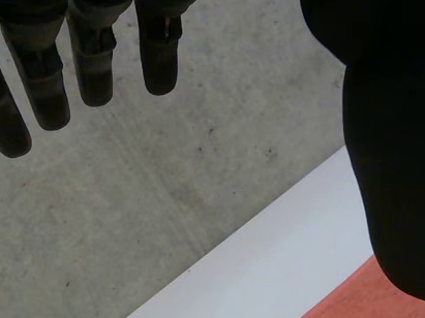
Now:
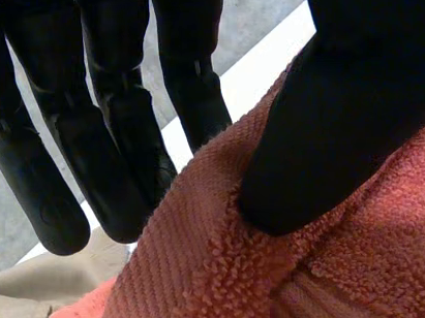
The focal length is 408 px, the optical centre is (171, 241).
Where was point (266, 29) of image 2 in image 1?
[292, 181]
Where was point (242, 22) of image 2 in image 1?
[273, 175]
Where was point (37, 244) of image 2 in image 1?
out of view
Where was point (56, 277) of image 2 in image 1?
out of view
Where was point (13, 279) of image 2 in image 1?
out of view
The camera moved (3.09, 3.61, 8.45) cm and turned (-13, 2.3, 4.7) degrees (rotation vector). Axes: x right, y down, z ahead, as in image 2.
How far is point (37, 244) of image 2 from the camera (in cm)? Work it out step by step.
Same point in image 1: out of view, so can't triangulate
Depth by eye ~ 57.4 cm
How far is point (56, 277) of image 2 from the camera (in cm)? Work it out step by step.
Same point in image 1: out of view, so can't triangulate
Depth by eye ~ 26.7 cm
